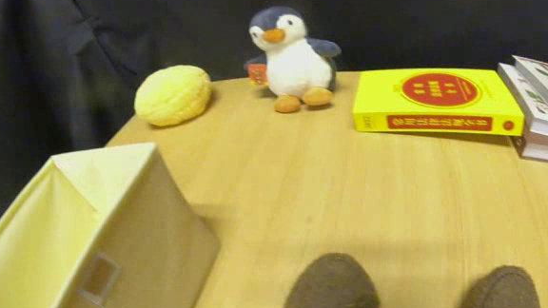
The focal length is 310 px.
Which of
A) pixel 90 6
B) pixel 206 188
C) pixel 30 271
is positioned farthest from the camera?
pixel 90 6

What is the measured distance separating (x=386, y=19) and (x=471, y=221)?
0.56 meters

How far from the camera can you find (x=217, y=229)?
389mm

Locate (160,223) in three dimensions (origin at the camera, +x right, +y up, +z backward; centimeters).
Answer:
(-10.3, -7.0, -26.3)

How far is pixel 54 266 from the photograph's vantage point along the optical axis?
1.046 ft

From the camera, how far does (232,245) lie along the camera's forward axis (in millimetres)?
362

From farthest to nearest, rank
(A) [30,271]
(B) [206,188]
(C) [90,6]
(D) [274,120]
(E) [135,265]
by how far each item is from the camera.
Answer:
1. (C) [90,6]
2. (D) [274,120]
3. (B) [206,188]
4. (A) [30,271]
5. (E) [135,265]

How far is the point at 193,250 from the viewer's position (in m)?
0.31

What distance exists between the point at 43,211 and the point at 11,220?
0.05m

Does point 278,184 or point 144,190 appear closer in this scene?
point 144,190

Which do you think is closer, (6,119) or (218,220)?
(218,220)

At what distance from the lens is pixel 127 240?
221 mm

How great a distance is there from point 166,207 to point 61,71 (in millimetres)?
945

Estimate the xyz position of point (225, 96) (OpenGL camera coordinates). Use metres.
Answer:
(-0.111, 0.158, -0.719)

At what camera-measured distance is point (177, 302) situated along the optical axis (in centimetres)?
27.0

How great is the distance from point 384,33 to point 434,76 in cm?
22.5

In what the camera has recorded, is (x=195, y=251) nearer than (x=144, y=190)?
No

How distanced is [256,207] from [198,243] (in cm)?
11.1

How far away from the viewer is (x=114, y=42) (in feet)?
3.11

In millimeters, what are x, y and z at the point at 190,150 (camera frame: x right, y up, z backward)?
(-152, 11, -563)

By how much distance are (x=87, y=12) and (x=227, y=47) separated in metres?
0.55

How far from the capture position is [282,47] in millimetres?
556

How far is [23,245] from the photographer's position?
287mm
